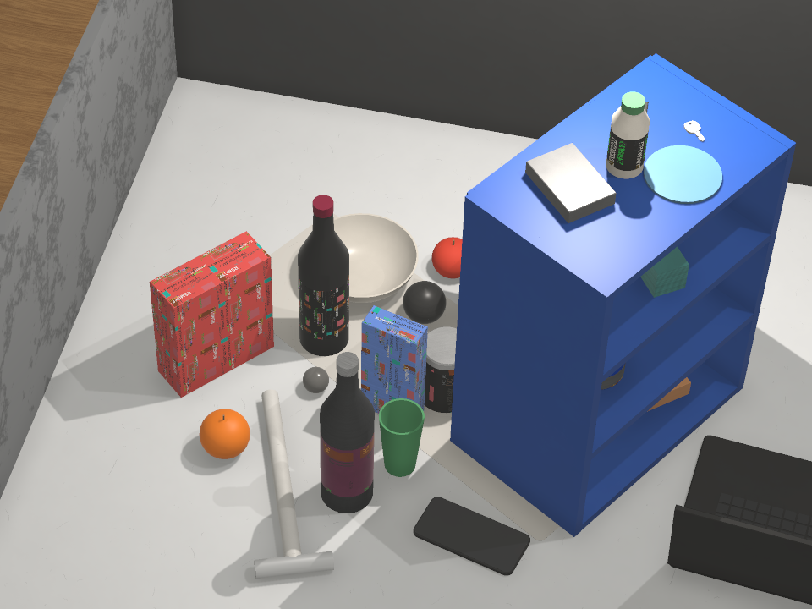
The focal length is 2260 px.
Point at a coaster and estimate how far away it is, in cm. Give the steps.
Position in the image: (683, 174)
Edges: (644, 174), (721, 174)
Apparent size = 721 - 644 = 77 px
Physical size ≈ 10.3 cm
Depth = focal length * physical size / apparent size = 2260 * 10.3 / 77 = 302.3 cm
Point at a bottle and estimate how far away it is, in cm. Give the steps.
Position in the image: (323, 285)
Edges: (298, 275), (348, 275)
Apparent size = 348 - 298 = 50 px
Physical size ≈ 7.5 cm
Depth = focal length * physical size / apparent size = 2260 * 7.5 / 50 = 339.0 cm
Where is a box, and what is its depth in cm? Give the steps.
Position in the image: (212, 313)
Edges: (155, 344), (271, 284)
Apparent size = sqrt((271 - 155)^2 + (344 - 284)^2) = 131 px
Physical size ≈ 19.3 cm
Depth = focal length * physical size / apparent size = 2260 * 19.3 / 131 = 333.0 cm
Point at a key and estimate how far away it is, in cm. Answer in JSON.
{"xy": [694, 129], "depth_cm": 302.3}
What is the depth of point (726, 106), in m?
3.057
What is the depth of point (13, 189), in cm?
310.1
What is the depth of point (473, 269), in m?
3.022
